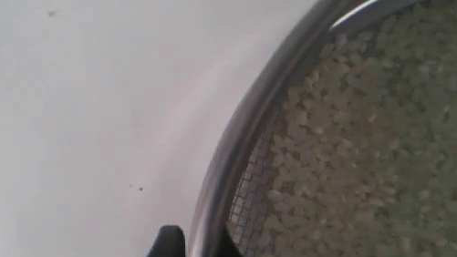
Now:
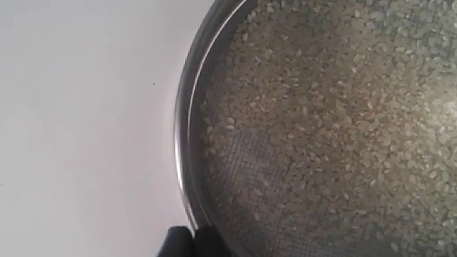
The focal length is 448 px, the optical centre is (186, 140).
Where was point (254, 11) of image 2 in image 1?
[317, 71]
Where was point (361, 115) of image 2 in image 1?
out of view
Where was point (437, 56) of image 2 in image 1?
out of view
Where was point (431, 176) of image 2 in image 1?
out of view
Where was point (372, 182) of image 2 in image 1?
out of view
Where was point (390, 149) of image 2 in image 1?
out of view
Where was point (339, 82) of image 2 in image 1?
out of view
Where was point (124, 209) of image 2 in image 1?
out of view
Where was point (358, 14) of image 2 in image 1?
out of view
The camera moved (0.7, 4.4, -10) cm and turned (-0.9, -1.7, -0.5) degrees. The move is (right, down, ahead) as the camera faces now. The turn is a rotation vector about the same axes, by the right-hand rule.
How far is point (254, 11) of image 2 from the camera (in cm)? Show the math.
Same point in image 1: (317, 71)
Lens distortion: small
Without the rotation = (317, 71) rotated by (0.9, 1.7, 0.5) degrees = (333, 64)
Disparity in x = 333 - 254 = 79 px
Pixels from centre = 333 - 186 = 147 px
Depth = (focal length * move right - pixels from centre * move ahead) / disparity = (448 * 0.7 - 147 * (-10)) / 79 = (313.6 - (-1470)) / 79 = 1783.6 / 79 = 22.6 cm
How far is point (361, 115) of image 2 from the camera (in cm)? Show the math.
Same point in image 1: out of view, so can't triangulate
Estimated depth ~ 23.1 cm
